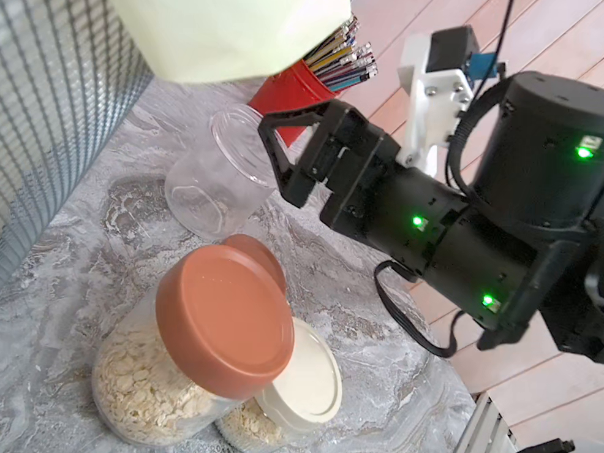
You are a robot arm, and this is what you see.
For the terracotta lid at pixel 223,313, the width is three inches.
